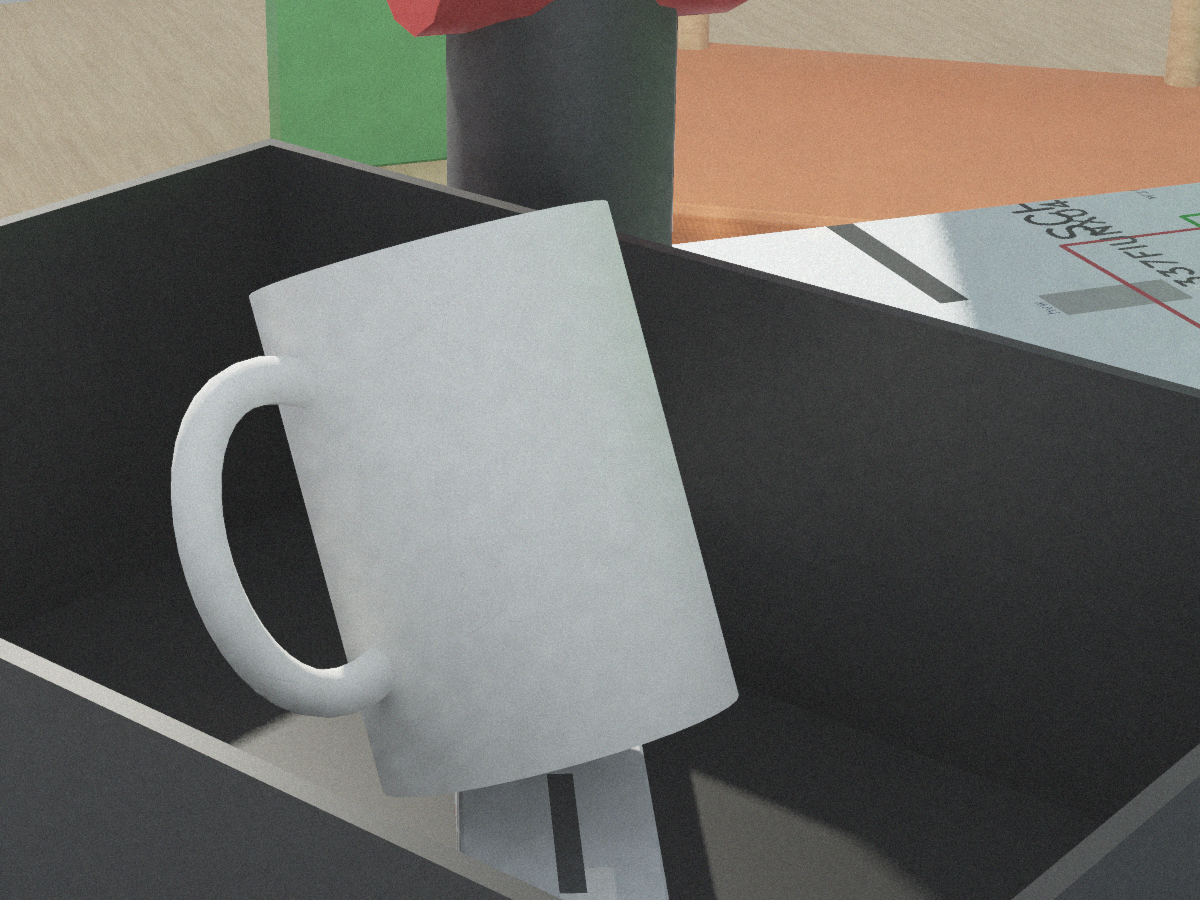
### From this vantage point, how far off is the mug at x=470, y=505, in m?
I'd say 0.521 m.

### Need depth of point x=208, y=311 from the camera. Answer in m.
It's about 0.755 m away.

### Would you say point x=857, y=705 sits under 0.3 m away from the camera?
No

